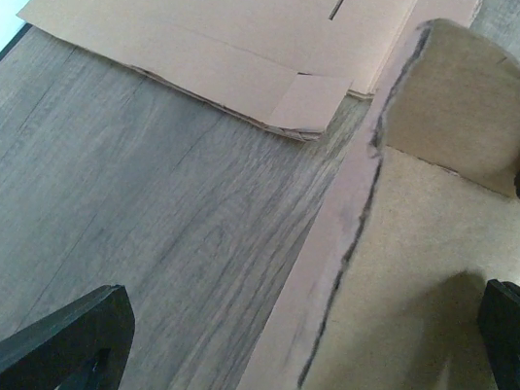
Operator: To hold on to the paper box at pixel 422,220 for as long as possible while panning, which way should the camera go, right or left?
Robot: Right.
Operator: For the slowest grab of the paper box at pixel 422,220, should the gripper parked at the left or right edge of the picture be used?
Robot: Left.
